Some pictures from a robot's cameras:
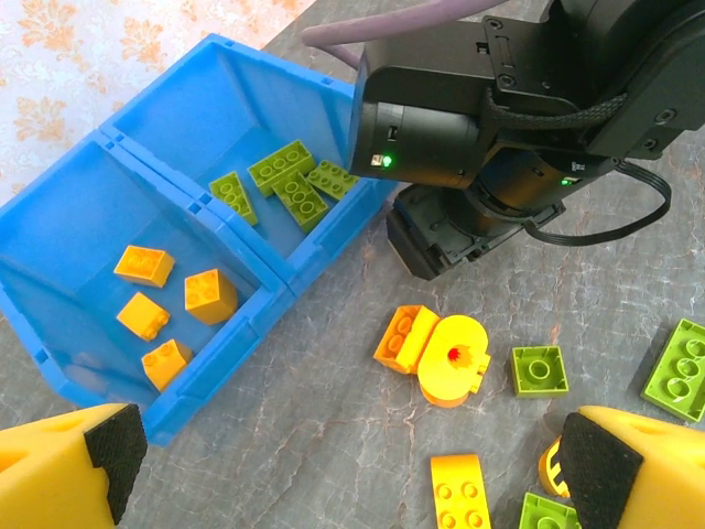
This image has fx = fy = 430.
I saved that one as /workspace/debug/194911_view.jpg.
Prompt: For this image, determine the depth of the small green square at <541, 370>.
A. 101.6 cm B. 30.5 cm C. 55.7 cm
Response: B.

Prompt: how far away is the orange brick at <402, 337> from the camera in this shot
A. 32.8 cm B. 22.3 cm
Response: A.

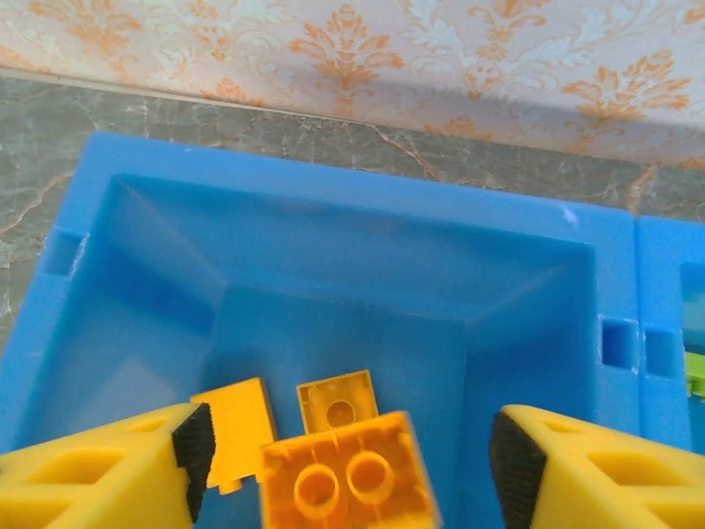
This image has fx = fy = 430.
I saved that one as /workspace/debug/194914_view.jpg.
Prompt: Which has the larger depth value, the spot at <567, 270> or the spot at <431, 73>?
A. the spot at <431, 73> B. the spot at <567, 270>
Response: A.

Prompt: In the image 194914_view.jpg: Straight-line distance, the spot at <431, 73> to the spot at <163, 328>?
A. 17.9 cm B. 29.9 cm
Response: A.

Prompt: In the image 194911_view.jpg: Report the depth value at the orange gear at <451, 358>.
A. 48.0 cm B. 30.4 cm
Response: B.

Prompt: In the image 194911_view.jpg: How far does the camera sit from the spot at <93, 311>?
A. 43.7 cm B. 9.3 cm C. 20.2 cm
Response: A.

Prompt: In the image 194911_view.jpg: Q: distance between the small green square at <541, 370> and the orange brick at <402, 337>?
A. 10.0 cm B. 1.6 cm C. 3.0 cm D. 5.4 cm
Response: A.

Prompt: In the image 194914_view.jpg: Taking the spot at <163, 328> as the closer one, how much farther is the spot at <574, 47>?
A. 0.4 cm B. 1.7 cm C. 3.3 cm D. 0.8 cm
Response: C.

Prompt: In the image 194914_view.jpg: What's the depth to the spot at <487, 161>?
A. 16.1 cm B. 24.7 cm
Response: B.

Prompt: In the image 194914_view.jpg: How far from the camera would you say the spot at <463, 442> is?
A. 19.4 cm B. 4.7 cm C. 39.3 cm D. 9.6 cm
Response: A.

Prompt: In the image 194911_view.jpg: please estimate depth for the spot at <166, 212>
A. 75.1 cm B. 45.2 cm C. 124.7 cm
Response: B.

